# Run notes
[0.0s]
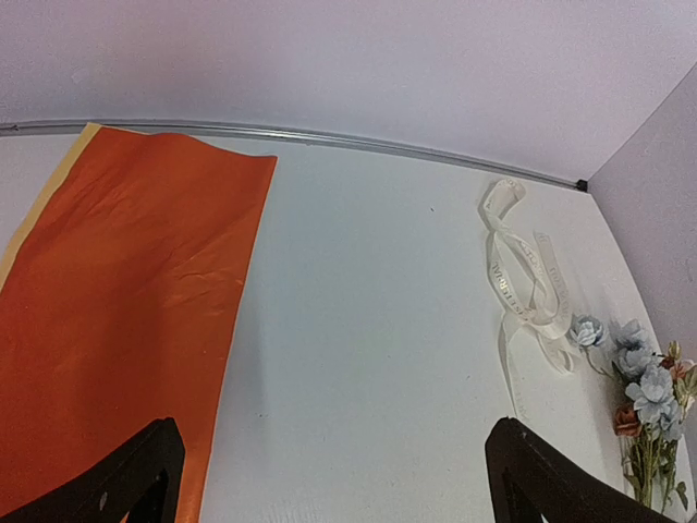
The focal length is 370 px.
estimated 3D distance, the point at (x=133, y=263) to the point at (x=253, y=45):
292 mm
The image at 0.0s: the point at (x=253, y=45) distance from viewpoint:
399 mm
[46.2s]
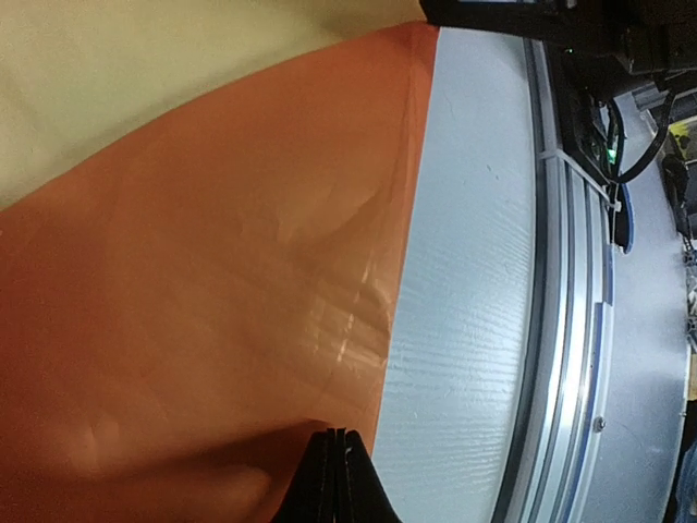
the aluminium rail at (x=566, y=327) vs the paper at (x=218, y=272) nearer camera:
the paper
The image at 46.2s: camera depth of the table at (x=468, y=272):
165 mm
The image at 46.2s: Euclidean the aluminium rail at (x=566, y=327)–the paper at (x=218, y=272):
192 mm
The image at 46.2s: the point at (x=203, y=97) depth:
112 mm
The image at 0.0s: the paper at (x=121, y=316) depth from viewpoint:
296 mm
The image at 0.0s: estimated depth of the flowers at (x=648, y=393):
344 mm
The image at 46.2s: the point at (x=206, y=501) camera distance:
83 mm
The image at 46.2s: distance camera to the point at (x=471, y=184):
176 mm
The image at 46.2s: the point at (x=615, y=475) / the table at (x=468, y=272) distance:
253 mm
